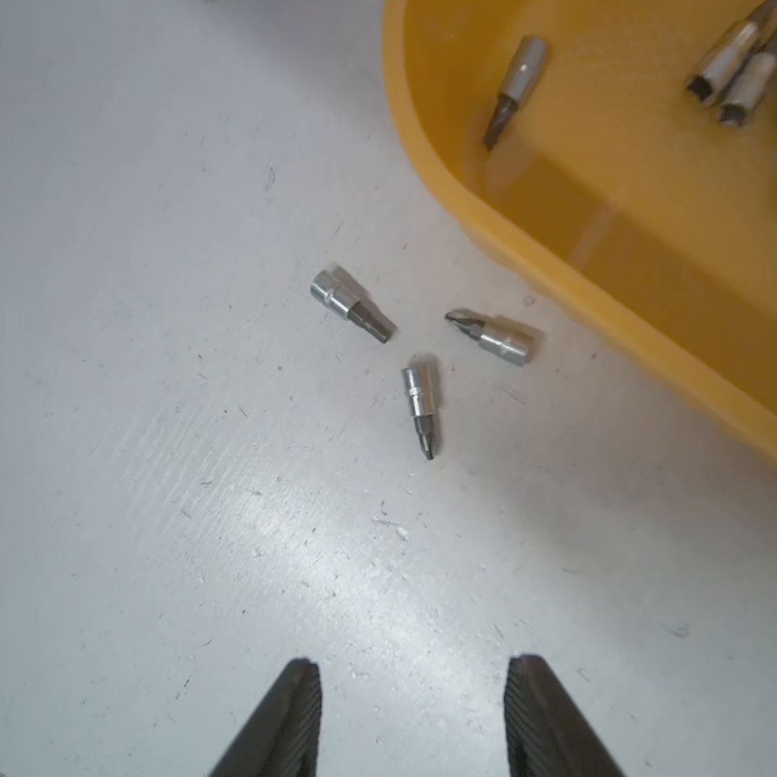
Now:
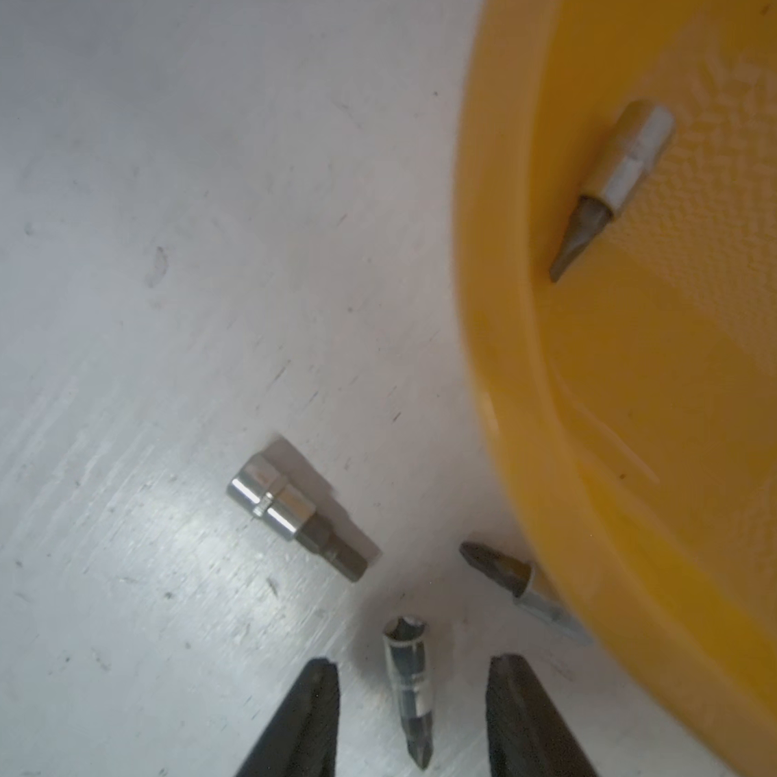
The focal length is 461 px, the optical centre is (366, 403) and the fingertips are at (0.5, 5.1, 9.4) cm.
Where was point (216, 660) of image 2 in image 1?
[307, 405]
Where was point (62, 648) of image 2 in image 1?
[222, 404]
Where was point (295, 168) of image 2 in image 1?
[339, 115]
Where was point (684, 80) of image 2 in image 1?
[551, 21]
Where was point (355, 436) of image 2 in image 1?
[381, 261]
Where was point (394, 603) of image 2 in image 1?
[409, 360]
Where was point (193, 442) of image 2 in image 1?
[292, 276]
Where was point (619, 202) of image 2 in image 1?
[518, 94]
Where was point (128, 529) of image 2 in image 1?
[257, 331]
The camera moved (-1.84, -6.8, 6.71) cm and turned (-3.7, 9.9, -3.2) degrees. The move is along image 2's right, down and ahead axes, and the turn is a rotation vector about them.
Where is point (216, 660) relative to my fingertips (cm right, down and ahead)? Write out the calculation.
In image 1: (307, 405)
Lens distortion: small
With the camera's turn undone = (307, 405) rotated by (3.7, -9.9, 3.2) degrees = (224, 369)
Disparity in y = 369 − 660 = -291 px
Pixels from centre = 369 − 403 = -34 px
Depth = (focal length × move down − pixels from centre × move ahead) / disparity = (461 × (-6.8) − (-34) × 6.71) / (-291) = (-3134.8 − (-228.14)) / (-291) = -2906.66 / (-291) = 10.0 cm
Right of the camera ≈ -3.3 cm
Down from the camera ≈ 5.2 cm
Offset = (right, down, depth) − fingertips = (-3.3, 5.2, 10.0) − (0.5, 5.1, 9.4) = (-3.8, 0.1, 0.6) cm
Would closing now pinch that exact spot? maybe
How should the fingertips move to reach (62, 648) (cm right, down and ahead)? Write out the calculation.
In image 1: (222, 404)
Lens distortion: small
With the camera's turn undone = (222, 404) rotated by (3.7, -9.9, 3.2) degrees = (129, 362)
Disparity in y = 362 − 648 = -286 px
Pixels from centre = 362 − 403 = -41 px
Depth = (focal length × move down − pixels from centre × move ahead) / disparity = (461 × (-6.8) − (-41) × 6.71) / (-286) = (-3134.8 − (-275.11)) / (-286) = -2859.69 / (-286) = 10.0 cm
Right of the camera ≈ -6.7 cm
Down from the camera ≈ 5.0 cm
Offset = (right, down, depth) − fingertips = (-6.7, 5.0, 10.0) − (0.5, 5.1, 9.4) = (-7.2, -0.1, 0.6) cm
Would closing now pinch that exact spot? no
